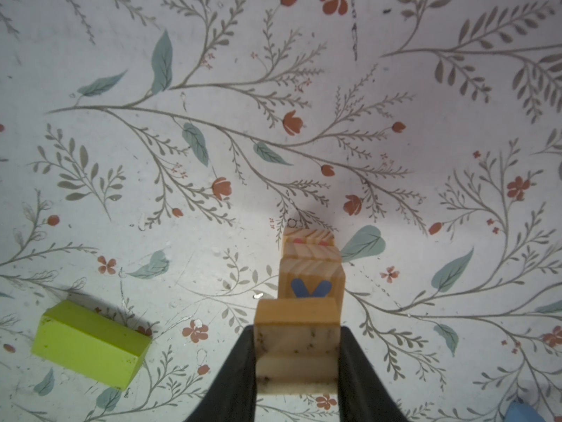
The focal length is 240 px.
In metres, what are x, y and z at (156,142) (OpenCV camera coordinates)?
(-0.069, -0.036, 0.136)

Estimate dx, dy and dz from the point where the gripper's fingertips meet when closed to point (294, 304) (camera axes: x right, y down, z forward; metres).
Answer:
(0.000, -0.015, -0.005)

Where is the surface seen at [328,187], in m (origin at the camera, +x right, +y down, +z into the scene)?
(0.028, -0.013, 0.135)

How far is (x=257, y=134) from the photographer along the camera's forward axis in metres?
0.131

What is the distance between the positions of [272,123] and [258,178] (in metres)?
0.030

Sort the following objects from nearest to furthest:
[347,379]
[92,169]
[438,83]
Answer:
[347,379], [438,83], [92,169]

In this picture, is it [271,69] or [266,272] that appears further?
[266,272]

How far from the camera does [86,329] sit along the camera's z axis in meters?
0.154

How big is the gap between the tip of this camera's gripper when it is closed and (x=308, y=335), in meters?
0.016

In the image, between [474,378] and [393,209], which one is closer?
[393,209]

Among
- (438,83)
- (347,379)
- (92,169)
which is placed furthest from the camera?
(92,169)

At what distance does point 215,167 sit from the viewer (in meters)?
0.137

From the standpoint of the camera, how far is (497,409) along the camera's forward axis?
0.542ft

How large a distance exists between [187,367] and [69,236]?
0.361 feet

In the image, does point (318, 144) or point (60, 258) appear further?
point (60, 258)

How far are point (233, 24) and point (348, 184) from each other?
0.323ft

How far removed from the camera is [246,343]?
83 mm

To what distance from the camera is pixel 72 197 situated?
5.80 inches

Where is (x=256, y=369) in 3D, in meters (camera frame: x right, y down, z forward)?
(-0.008, 0.052, 0.084)

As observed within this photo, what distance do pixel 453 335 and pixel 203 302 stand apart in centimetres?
16.9

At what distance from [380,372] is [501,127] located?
16.4 cm

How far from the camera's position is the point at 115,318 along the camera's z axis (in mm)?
166

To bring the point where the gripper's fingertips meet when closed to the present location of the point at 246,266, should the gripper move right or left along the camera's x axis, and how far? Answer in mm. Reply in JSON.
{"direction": "left", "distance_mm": 27}

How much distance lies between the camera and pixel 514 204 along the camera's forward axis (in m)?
0.130

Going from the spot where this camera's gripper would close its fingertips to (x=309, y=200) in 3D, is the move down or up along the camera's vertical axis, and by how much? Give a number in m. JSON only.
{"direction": "up", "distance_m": 0.054}

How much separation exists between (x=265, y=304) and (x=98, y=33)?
0.493ft

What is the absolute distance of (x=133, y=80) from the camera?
0.129m
